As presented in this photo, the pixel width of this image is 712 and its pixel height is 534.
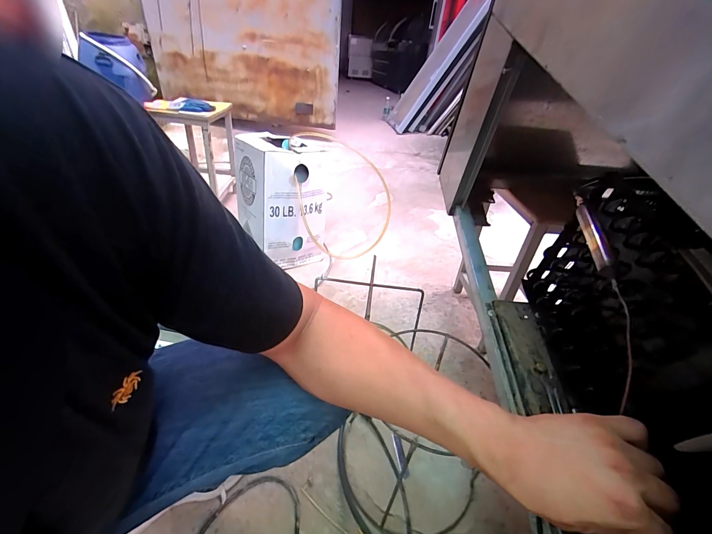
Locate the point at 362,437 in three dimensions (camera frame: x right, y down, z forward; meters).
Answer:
(0.015, 0.369, 0.699)

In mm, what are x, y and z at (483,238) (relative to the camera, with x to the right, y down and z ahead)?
(630, -139, 1592)

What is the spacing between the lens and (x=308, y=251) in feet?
3.879

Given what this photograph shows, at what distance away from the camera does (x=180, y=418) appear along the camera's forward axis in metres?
0.376

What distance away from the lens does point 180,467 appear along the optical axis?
366 millimetres

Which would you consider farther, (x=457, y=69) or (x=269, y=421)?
(x=457, y=69)

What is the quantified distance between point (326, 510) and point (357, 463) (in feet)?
0.331

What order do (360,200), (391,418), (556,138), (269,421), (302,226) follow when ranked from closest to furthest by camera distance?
1. (391,418)
2. (269,421)
3. (556,138)
4. (302,226)
5. (360,200)

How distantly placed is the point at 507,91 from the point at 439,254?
84.8 cm

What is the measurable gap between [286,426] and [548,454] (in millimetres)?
266

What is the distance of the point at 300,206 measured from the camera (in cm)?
103.1

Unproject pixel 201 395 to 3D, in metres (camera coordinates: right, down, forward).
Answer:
(-0.184, 0.152, 0.384)

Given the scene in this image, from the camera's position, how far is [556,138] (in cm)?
77.4

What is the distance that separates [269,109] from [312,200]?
160.7 centimetres

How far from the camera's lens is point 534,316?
1.686ft

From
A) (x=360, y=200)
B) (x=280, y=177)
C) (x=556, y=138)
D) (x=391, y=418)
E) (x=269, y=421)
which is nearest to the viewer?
(x=391, y=418)

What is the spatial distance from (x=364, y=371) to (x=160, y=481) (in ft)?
0.885

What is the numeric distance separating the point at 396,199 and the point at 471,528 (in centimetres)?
148.8

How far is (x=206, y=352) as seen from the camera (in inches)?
15.75

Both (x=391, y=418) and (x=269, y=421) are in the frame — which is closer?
(x=391, y=418)

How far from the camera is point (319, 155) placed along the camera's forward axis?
1.011 meters

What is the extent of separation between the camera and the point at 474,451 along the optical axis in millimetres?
282

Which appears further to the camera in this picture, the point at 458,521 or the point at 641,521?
the point at 458,521
